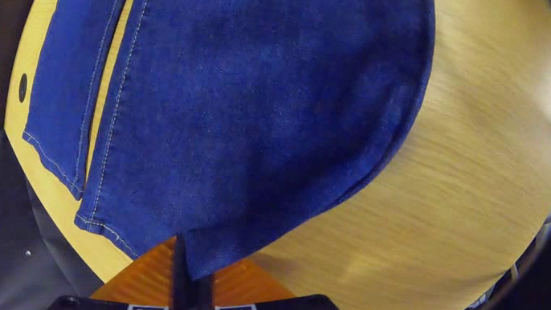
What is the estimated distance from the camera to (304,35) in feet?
0.348

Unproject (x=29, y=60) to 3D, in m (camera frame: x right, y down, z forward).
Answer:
(-0.399, -0.173, 0.251)

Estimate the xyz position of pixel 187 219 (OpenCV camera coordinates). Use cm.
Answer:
(-4.9, 4.4, 14.0)

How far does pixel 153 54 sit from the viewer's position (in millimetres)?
140

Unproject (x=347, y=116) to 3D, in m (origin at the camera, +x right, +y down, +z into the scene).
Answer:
(0.031, -0.017, 0.106)

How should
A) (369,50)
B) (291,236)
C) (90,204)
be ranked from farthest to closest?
(90,204) > (291,236) > (369,50)

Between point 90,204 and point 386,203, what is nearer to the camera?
point 386,203

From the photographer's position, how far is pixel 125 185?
160mm

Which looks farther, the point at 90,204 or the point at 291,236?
the point at 90,204

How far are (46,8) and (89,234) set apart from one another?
0.417 m

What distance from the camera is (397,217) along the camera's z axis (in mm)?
108

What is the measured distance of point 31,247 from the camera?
337mm

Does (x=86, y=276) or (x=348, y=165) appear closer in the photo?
(x=348, y=165)

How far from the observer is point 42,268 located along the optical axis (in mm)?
339

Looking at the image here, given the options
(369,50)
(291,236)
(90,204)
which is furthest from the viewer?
(90,204)

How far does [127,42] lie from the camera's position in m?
0.149

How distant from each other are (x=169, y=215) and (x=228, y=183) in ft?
0.167

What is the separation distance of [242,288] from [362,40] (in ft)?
0.405

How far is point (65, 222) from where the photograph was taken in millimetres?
216

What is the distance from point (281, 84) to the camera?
0.374ft

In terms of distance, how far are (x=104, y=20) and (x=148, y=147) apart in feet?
0.471

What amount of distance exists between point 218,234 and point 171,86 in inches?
3.93

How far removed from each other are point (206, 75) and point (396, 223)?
129 millimetres
